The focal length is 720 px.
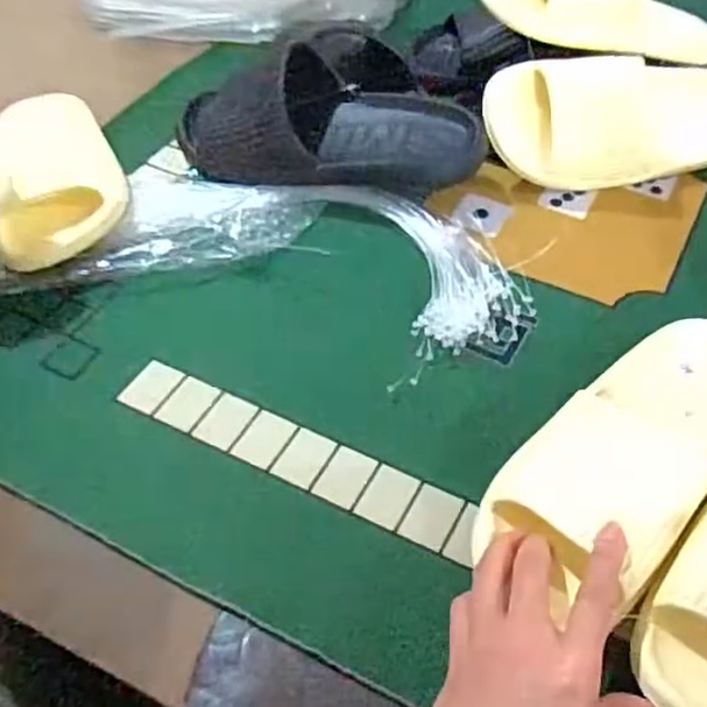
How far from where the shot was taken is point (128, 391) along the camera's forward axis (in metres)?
0.512

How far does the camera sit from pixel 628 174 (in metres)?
0.599

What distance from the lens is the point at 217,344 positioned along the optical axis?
1.754ft

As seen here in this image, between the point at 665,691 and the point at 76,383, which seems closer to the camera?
the point at 665,691

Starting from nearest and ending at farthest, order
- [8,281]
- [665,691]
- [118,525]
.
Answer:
[665,691]
[118,525]
[8,281]

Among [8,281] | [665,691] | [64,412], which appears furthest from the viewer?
[8,281]

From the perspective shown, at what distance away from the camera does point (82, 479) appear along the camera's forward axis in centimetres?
47.3

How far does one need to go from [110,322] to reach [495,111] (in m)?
0.346

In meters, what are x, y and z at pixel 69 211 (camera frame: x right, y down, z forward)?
(-0.211, -0.105, 0.588)

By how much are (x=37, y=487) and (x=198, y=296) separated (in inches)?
6.87

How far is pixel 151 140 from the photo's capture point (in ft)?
2.290

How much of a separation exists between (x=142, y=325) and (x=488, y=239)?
27.1cm

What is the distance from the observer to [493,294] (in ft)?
1.772

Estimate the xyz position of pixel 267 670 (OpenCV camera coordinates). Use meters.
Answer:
(-0.044, 0.174, 0.390)

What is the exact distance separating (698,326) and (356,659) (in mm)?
321

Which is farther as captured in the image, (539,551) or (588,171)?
(588,171)

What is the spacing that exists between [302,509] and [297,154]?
31.4 centimetres

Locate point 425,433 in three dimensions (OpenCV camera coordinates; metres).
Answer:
(0.051, 0.055, 0.475)

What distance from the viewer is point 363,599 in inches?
16.04

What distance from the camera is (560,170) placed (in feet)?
1.971

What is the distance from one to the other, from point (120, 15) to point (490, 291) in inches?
20.94

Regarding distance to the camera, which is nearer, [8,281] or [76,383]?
[76,383]

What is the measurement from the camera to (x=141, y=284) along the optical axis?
564mm
